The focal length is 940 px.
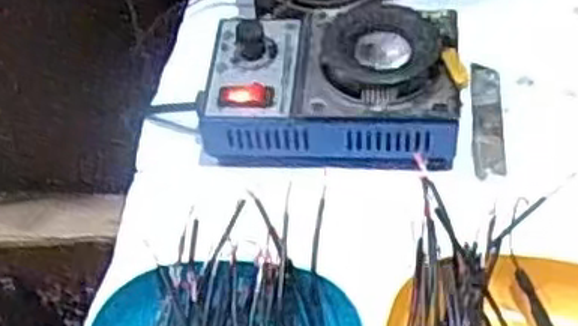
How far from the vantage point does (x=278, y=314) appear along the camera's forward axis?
1.544 feet

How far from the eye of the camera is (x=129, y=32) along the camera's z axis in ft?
3.063

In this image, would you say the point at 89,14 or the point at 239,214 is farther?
the point at 89,14

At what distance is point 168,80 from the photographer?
24.60 inches

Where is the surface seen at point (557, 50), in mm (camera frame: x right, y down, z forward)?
(175, -73, 615)

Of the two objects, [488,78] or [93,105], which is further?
[93,105]

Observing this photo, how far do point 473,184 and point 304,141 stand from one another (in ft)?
0.328

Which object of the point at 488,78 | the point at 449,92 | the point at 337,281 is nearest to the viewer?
the point at 337,281

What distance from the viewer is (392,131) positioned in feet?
1.764

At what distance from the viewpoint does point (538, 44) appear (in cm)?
61.9

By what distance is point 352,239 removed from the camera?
477 millimetres

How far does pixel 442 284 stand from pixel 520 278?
0.136 ft

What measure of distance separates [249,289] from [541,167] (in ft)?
0.624

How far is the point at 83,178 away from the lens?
101.5 centimetres

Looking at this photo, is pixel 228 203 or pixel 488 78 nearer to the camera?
pixel 228 203

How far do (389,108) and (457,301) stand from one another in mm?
125

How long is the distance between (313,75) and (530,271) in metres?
0.168

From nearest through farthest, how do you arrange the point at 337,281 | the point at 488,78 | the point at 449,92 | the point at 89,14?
the point at 337,281, the point at 449,92, the point at 488,78, the point at 89,14

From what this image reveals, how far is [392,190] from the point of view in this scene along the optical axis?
484 mm

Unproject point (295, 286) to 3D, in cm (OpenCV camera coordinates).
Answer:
(0.3, 6.2, 47.4)

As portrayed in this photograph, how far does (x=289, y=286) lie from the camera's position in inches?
18.69

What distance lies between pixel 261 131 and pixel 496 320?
6.75 inches

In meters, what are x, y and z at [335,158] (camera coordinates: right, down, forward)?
(0.027, -0.003, 0.541)
